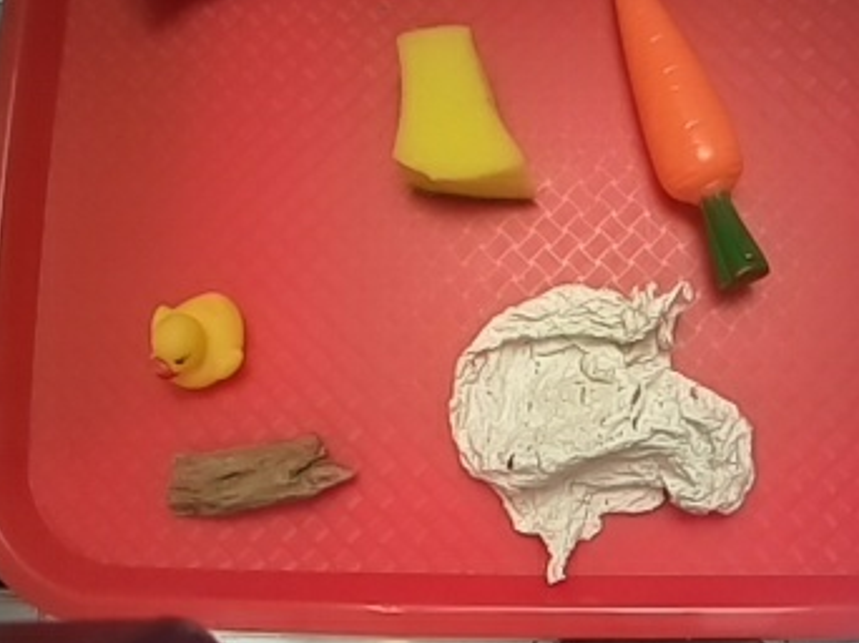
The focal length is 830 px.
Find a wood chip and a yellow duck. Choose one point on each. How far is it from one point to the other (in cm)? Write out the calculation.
Wood chip: pixel (254, 480), depth ≈ 29.2 cm
Yellow duck: pixel (197, 342), depth ≈ 29.3 cm
Difference in the image plane ≈ 5.3 cm
Depth difference = 29.3 - 29.2 = 0.1 cm
Straight-line distance = √(difference in the image plane² + depth difference²) = √(5.3² + 0.1²) = 5.3 cm
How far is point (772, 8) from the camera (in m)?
0.310
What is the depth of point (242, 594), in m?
0.286
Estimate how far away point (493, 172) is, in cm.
28.5
